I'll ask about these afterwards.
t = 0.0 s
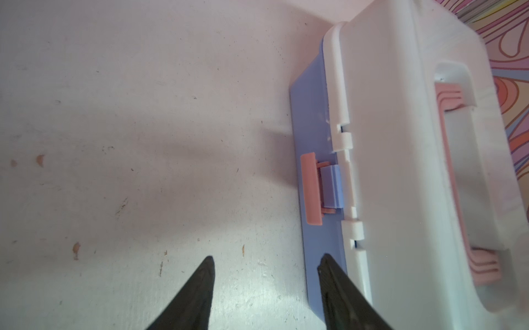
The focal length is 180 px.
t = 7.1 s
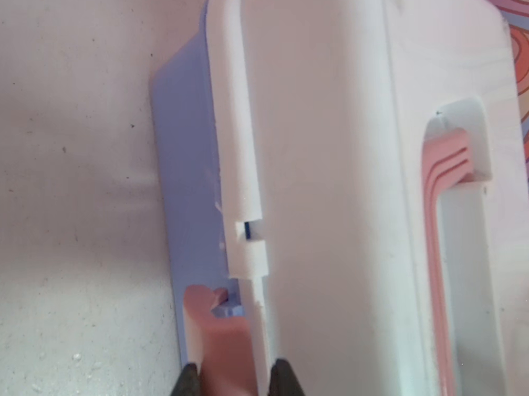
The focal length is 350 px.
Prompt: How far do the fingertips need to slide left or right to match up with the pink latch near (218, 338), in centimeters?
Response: 0.3 cm to the left

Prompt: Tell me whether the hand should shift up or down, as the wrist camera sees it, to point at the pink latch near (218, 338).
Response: Up

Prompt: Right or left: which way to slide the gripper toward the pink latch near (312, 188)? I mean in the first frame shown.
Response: Right

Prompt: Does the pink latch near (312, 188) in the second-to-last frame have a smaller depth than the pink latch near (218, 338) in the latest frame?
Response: No

